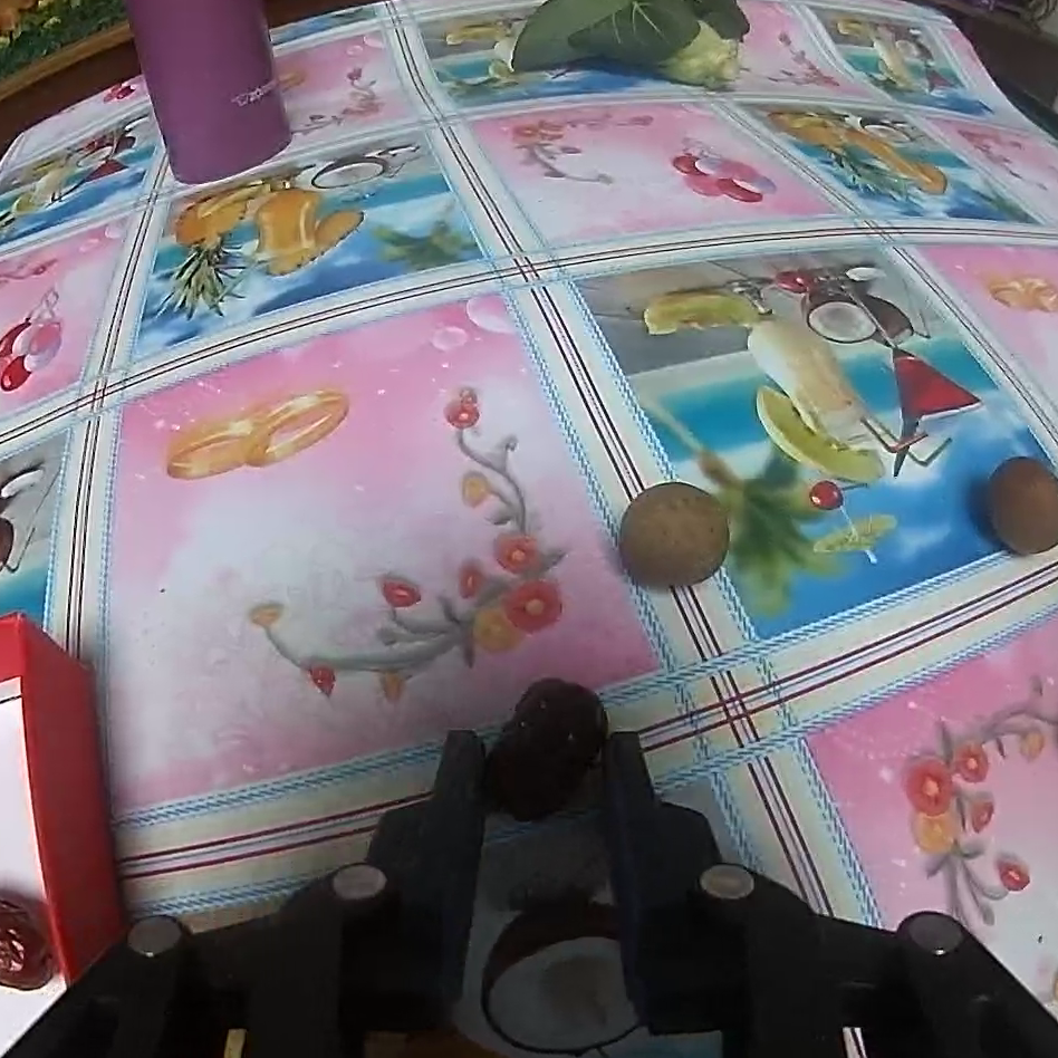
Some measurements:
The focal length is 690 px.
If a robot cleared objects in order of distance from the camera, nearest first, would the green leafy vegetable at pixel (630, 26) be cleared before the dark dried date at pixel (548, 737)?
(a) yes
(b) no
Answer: b
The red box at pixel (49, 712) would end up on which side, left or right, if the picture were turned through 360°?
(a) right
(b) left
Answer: b
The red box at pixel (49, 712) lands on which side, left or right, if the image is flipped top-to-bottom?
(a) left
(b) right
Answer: a
